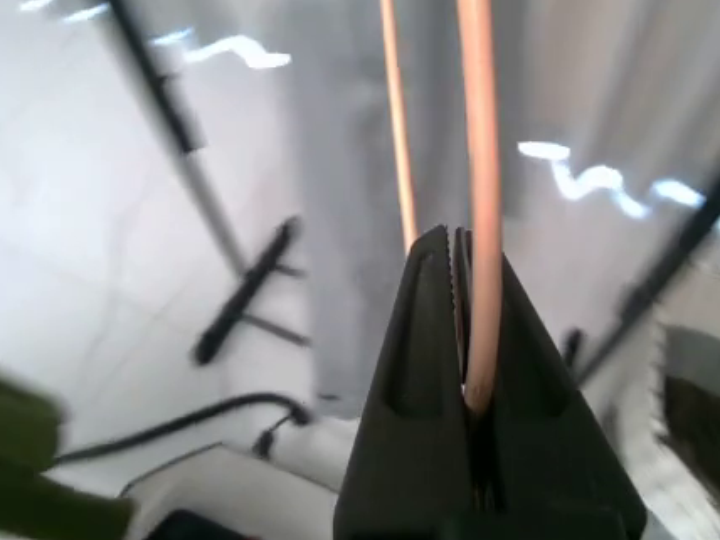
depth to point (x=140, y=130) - 1540 millimetres
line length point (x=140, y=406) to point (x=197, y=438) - 146 millimetres
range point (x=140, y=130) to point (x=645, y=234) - 1377 millimetres
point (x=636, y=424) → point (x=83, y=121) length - 1566 millimetres
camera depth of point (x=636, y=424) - 686 millimetres
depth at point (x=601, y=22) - 1089 millimetres
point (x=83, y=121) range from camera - 1569 millimetres
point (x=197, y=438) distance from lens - 1121 millimetres
